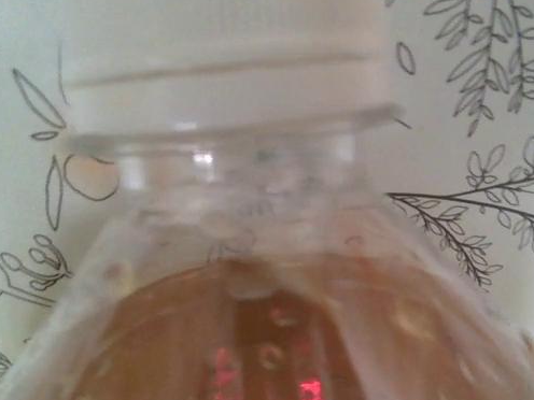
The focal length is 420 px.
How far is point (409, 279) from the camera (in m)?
0.083
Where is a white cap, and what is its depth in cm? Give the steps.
Pixel: (163, 58)
Edge pixels: (64, 60), (384, 60)
Size in the image = 384 - 64 = 320 px
True size ≈ 5.4 cm
Distance from the camera = focal length · true size / size in the image = 420 · 5.4 / 320 = 7.1 cm
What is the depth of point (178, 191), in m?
0.077
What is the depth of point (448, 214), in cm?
8.5
